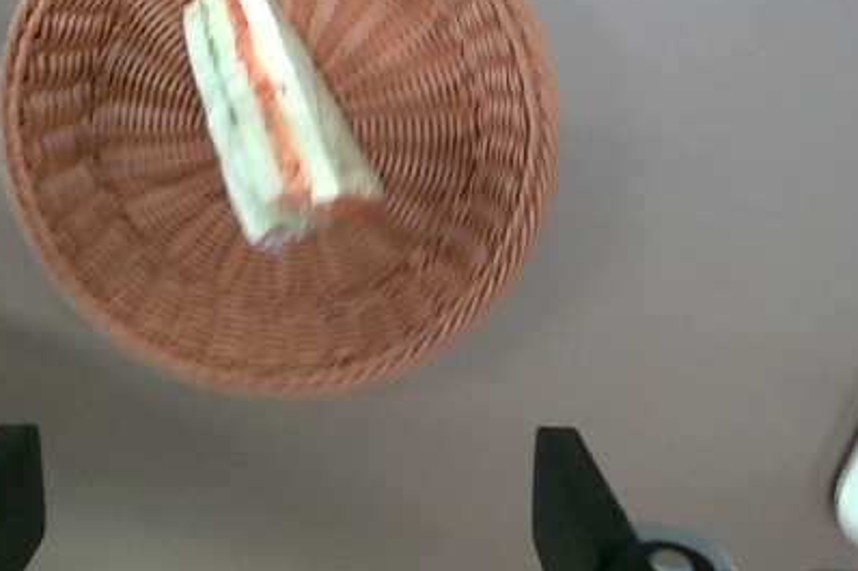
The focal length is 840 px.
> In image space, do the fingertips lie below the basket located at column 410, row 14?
Yes.
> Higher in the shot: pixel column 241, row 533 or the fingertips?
In the shot, the fingertips appear higher than pixel column 241, row 533.
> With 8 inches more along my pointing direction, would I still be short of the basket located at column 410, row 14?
yes
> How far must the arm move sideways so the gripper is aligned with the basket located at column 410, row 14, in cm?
Maybe 4 centimetres to the right.
